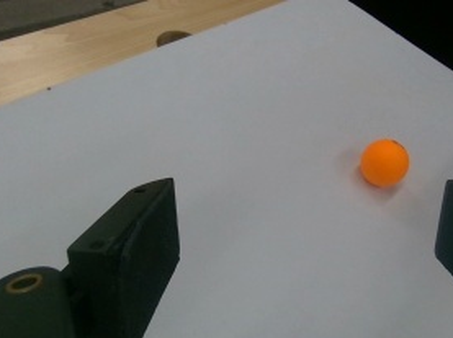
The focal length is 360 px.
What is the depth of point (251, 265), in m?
0.25
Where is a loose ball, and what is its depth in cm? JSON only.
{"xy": [385, 164], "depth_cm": 29.1}
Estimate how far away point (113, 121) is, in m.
0.29
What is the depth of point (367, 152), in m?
0.30
